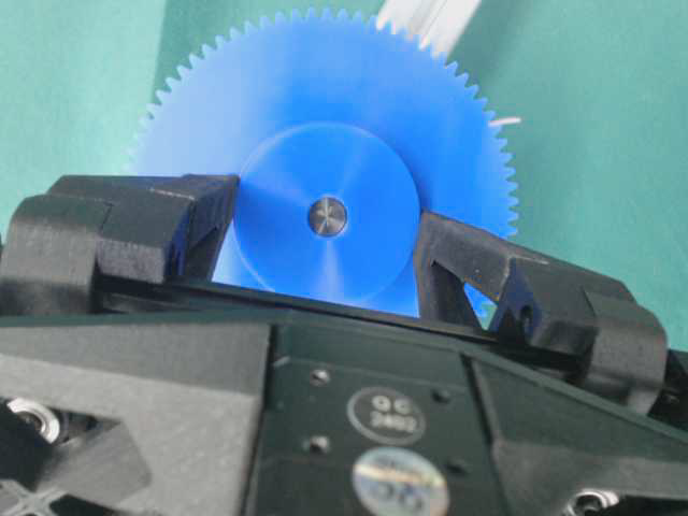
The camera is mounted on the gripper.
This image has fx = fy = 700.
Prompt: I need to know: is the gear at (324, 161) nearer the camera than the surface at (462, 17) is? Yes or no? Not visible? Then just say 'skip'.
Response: Yes

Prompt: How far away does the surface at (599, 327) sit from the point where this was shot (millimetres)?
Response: 125 mm

